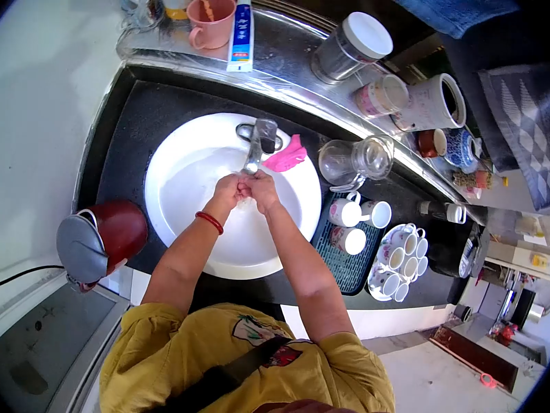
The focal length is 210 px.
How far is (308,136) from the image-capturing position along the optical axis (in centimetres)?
57.3

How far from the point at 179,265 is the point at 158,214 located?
221 millimetres

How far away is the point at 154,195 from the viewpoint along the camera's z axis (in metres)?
0.48

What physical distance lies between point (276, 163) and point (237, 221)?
0.21 metres

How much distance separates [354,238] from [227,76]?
0.52 m

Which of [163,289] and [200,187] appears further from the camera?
[200,187]

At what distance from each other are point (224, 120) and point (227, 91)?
82 mm

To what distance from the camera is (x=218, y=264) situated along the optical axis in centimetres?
55.1

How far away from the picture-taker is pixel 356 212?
1.768 feet

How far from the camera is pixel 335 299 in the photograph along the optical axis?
0.32 m

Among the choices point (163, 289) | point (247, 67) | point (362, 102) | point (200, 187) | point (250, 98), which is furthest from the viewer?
point (200, 187)

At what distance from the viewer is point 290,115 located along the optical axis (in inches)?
21.30

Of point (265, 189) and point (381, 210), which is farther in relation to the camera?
point (381, 210)

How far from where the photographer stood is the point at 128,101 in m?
0.43

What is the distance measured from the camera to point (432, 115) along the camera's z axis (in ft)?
1.12

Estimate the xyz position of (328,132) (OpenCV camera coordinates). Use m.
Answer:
(0.151, -0.205, 0.552)

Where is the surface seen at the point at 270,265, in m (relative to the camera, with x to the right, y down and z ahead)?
(-0.013, 0.164, 0.573)

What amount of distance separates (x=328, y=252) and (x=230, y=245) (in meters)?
0.29

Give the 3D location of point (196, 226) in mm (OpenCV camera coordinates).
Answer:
(-159, 40, 408)

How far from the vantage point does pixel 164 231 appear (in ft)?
1.64

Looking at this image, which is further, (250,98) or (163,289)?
(250,98)

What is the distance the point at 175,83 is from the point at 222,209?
37.6cm

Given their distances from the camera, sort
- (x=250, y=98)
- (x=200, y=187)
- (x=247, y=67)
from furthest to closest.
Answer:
(x=200, y=187), (x=250, y=98), (x=247, y=67)
